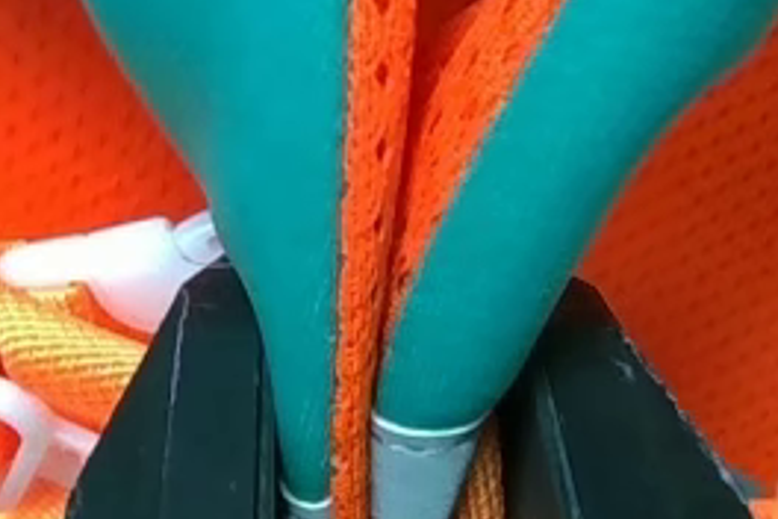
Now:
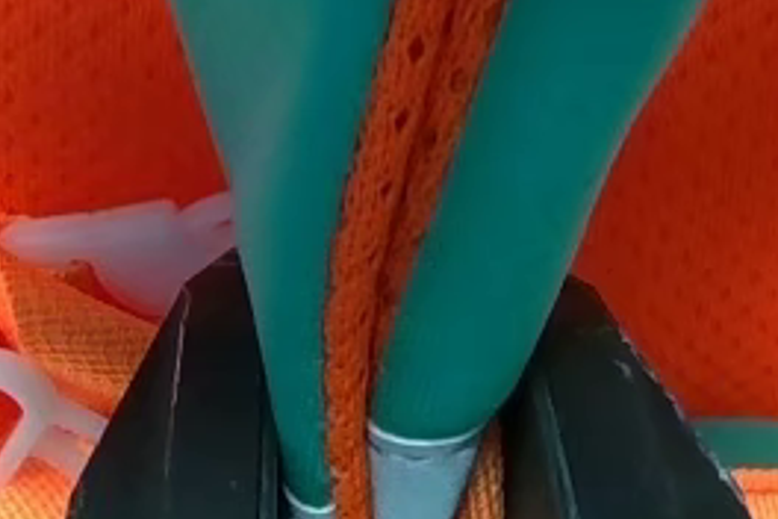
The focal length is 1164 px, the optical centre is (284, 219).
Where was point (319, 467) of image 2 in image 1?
moved
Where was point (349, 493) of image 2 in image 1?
moved
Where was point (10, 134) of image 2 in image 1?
hidden
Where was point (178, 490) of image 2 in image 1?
on the gripper
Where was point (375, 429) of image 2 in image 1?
moved
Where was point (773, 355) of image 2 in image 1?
out of view
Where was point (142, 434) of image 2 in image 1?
on the gripper
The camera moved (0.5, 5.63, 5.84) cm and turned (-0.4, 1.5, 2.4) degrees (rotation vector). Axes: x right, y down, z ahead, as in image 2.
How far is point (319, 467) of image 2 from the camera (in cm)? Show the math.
Match in image 1: it moved, so can't triangulate
Depth by eye ≈ 9.1 cm
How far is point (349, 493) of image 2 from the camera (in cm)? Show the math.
Match in image 1: it moved, so can't triangulate
Depth by eye ≈ 9.2 cm
